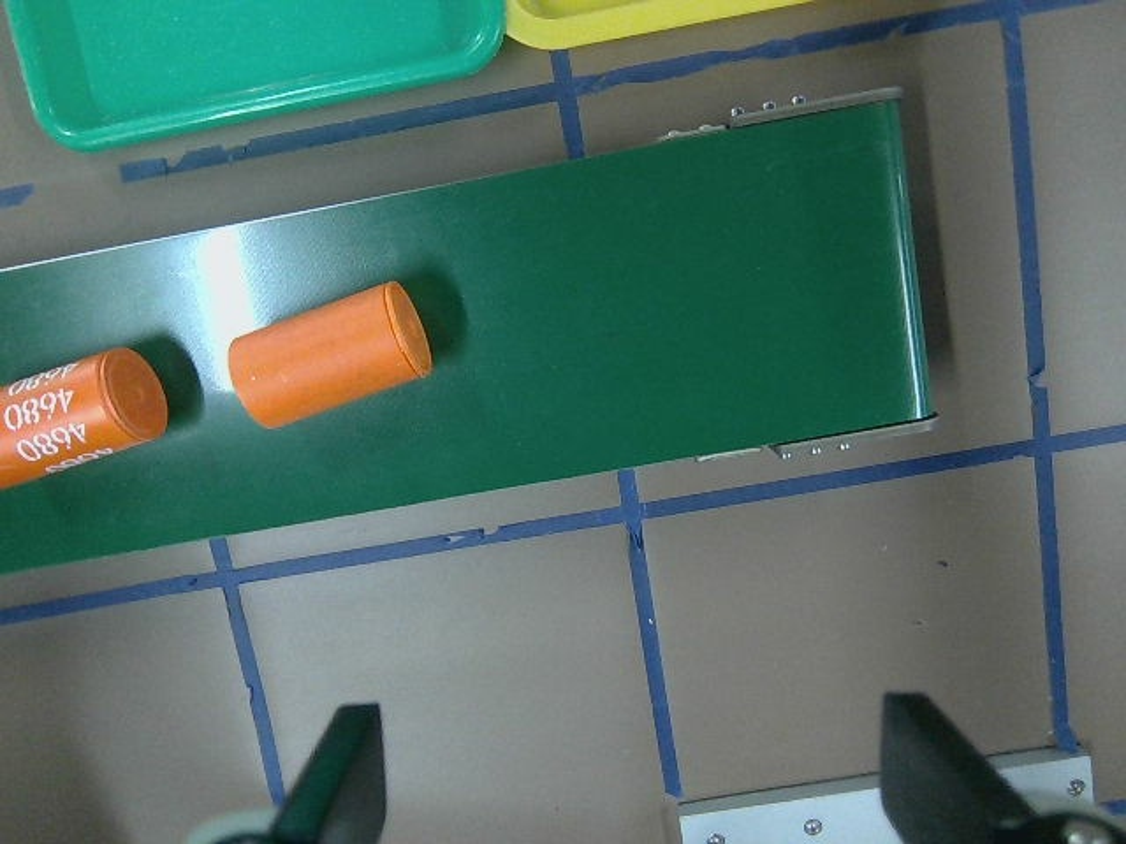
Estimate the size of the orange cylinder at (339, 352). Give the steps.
Real span ≈ 8.8 cm
Opposite edges: (236, 388), (421, 324)
Apparent span = √((421 - 236)² + (388 - 324)²) = 196 px
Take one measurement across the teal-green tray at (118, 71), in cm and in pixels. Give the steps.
Real span ≈ 23.0 cm
Opposite edges: (25, 75), (467, 75)
Apparent span = 467 - 25 = 442 px
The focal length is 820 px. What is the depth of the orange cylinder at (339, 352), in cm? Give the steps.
Depth = focal length × real span / apparent span = 820 × 8.8 / 196 = 36.8 cm
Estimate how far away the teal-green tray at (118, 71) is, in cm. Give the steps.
Depth = focal length × real span / apparent span = 820 × 23.0 / 442 = 42.7 cm
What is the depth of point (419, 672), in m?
0.50
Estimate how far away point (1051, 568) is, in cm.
47.9
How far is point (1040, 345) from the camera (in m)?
0.46
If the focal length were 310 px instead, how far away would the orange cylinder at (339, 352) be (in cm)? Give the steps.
Depth = focal length × real span / apparent span = 310 × 8.8 / 196 = 13.9 cm
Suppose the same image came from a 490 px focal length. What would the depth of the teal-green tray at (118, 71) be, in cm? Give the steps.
Depth = focal length × real span / apparent span = 490 × 23.0 / 442 = 25.5 cm
